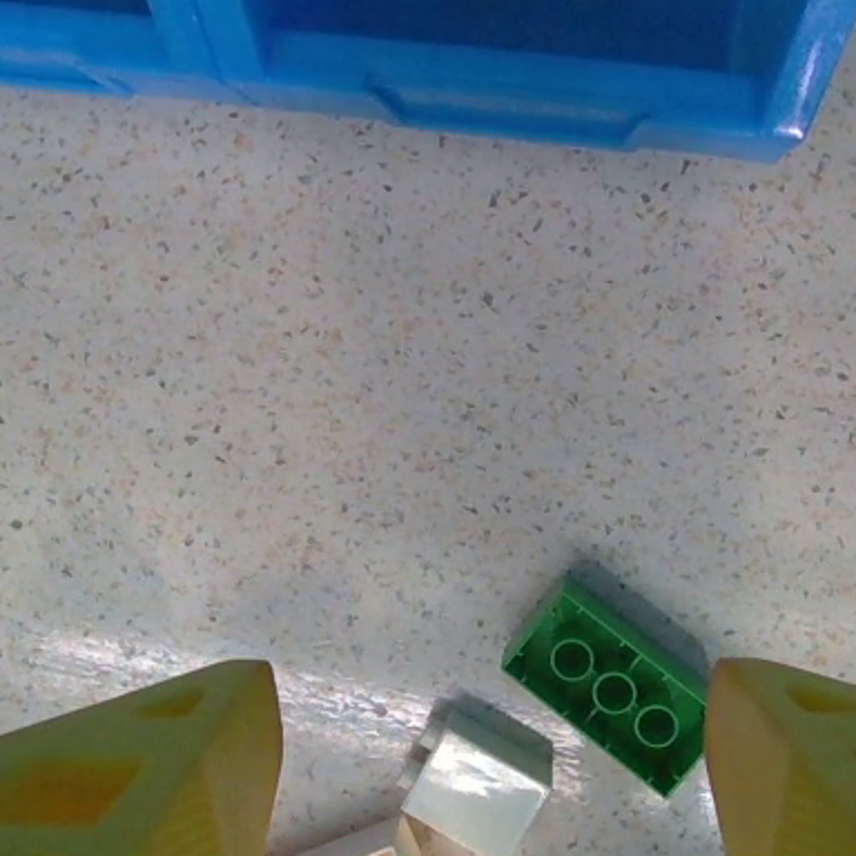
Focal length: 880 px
After swapping the green brick @ [631, 698] with the white lego @ [482, 783], is the white lego @ [482, 783] on the right or left side of the green brick @ [631, 698], as seen by the camera? -> Right
Suppose a toss meant for the green brick @ [631, 698] hit the white lego @ [482, 783] instead. Did it go wide to the right or left of the target, as seen by the camera? -> Left
